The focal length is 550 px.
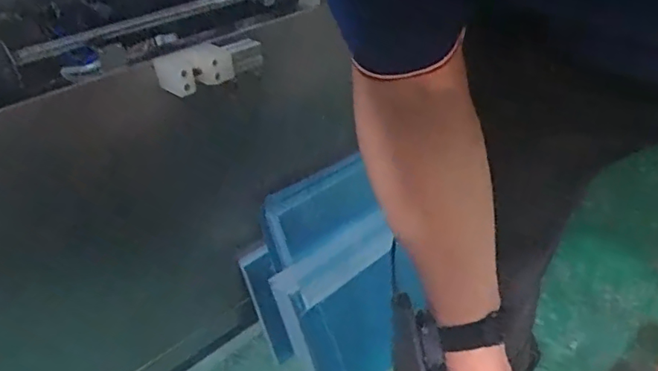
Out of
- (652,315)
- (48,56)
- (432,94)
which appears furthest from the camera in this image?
(652,315)

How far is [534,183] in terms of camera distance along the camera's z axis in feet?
1.66

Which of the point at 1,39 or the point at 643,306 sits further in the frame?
the point at 643,306

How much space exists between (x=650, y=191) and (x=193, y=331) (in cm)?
106.3

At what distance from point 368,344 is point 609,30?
2.246 ft

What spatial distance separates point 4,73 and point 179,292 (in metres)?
0.49

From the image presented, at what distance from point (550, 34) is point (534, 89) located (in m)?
0.05

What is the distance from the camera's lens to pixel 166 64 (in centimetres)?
71.7

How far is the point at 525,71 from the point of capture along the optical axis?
1.614 feet

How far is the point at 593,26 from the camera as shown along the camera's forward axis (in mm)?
488

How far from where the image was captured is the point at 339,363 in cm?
95.8

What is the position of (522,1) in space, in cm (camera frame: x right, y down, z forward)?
(16.8, -15.9, 47.9)

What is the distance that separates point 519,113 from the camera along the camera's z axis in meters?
0.50

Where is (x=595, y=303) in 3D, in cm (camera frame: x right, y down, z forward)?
(54.2, 24.0, 112.5)

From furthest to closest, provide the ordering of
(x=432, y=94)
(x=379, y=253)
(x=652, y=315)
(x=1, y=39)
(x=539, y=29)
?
(x=652, y=315)
(x=379, y=253)
(x=1, y=39)
(x=539, y=29)
(x=432, y=94)

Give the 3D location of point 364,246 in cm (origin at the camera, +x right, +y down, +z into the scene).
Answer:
(6.4, 11.1, 100.6)

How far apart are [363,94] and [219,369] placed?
81.6 cm

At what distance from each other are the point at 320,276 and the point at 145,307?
30.0 centimetres

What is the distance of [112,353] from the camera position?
2.977 feet

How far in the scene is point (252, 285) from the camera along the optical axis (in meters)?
1.01

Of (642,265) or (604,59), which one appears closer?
(604,59)

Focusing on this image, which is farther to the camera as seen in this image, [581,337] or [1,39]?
[581,337]

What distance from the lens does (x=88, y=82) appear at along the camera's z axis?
68.8 cm
